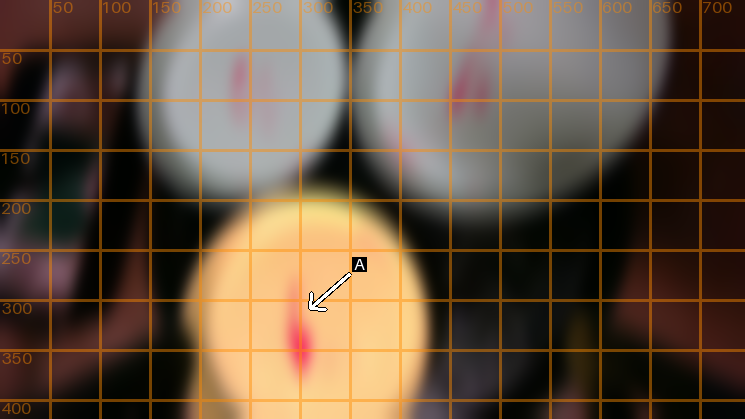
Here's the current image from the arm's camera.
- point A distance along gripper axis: 0.140 metres
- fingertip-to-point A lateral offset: left by 0.042 metres
